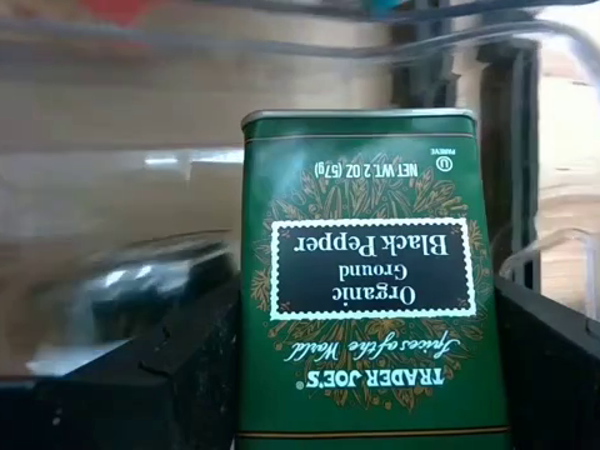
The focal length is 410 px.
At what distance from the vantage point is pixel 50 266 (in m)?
0.146

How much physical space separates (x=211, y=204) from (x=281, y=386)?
95mm

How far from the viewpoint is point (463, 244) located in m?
0.086

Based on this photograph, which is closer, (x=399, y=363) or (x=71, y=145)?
(x=399, y=363)

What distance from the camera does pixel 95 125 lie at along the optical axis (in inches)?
5.84

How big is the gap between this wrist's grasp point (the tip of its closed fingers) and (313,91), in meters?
0.100

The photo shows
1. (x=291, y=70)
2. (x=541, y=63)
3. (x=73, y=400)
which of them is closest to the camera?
(x=73, y=400)

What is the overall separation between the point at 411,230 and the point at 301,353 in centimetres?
3.5

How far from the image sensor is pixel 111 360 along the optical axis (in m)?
0.065

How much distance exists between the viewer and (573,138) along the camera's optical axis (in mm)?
220

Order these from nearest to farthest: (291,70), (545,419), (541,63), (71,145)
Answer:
(545,419), (71,145), (291,70), (541,63)

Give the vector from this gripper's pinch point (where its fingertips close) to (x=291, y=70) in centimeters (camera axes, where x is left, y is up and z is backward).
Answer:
(2.2, 8.2, -6.2)

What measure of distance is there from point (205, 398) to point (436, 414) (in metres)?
0.044

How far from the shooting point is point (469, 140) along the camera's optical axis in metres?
0.093

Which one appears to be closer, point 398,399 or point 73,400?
point 73,400

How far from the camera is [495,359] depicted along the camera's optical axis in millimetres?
80

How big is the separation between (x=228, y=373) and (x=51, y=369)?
98 millimetres

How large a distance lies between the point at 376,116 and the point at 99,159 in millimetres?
104

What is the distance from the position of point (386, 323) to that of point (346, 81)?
0.412 ft

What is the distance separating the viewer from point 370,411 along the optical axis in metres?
0.079

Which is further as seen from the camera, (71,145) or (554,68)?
(554,68)

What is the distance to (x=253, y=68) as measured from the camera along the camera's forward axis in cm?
16.5

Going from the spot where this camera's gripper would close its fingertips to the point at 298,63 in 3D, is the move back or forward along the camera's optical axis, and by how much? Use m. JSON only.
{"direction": "forward", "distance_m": 0.062}

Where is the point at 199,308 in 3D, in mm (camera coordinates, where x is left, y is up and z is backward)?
(20, -17, -84)

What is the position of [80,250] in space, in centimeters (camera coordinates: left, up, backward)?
(7.7, -0.9, -14.9)

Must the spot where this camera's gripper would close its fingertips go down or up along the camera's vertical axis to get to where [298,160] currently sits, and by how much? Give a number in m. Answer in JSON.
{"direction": "up", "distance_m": 0.033}

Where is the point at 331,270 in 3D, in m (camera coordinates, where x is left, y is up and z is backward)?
(-0.007, -0.010, -0.086)
